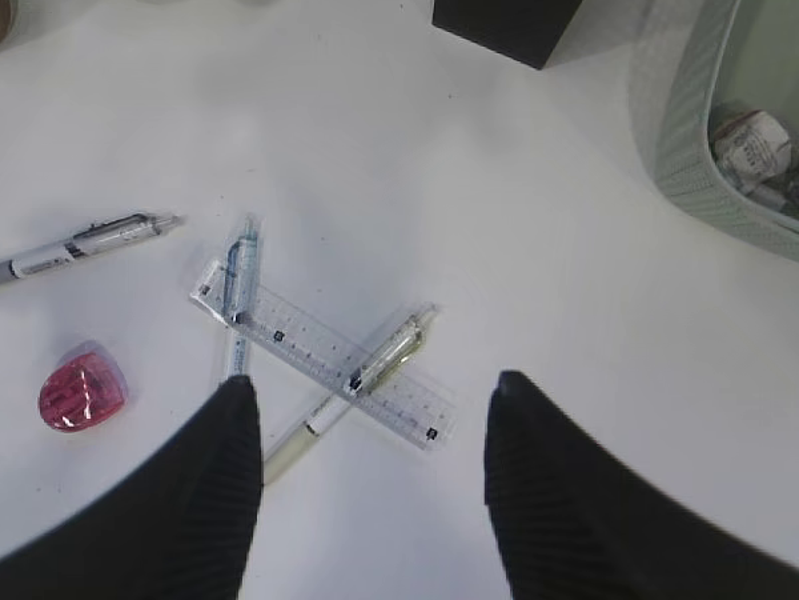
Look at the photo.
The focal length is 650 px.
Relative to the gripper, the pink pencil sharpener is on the left.
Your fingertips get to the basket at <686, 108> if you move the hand 6 inches right, 0 inches up and 8 inches forward.
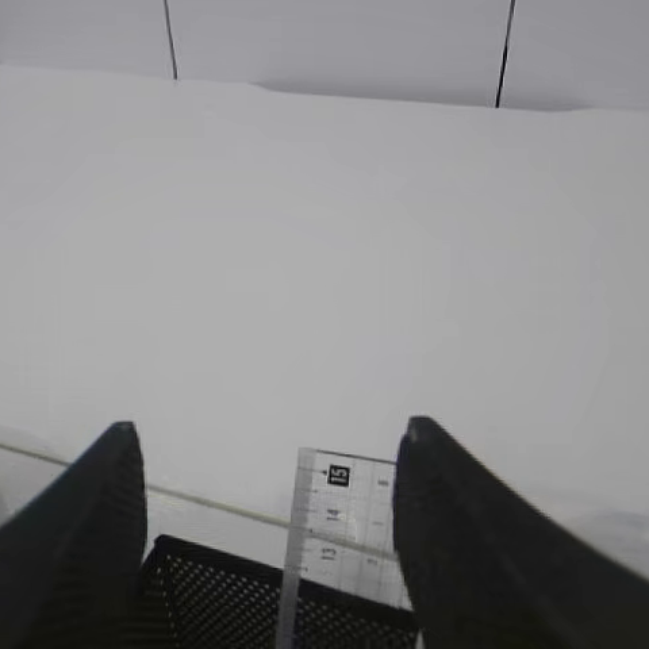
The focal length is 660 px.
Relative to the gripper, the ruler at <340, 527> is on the right.
